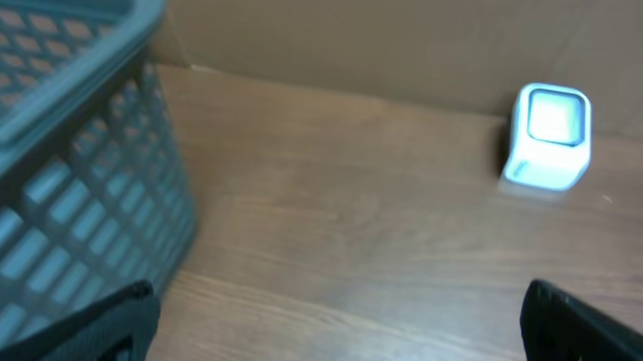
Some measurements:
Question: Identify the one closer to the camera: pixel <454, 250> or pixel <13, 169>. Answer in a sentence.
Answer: Between pixel <13, 169> and pixel <454, 250>, the nearer to the camera turns out to be pixel <13, 169>.

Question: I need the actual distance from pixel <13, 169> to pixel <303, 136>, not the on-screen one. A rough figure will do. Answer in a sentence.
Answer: The distance of pixel <13, 169> from pixel <303, 136> is about 40 cm.

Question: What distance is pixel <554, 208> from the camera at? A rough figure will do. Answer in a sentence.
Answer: The camera is separated from pixel <554, 208> by 45 cm.

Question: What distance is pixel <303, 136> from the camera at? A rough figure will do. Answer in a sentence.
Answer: Pixel <303, 136> lies at roughly 54 cm from the camera.

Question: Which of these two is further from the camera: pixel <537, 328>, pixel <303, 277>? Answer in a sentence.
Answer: For pixel <537, 328> versus pixel <303, 277>, the deeper object is pixel <303, 277>.

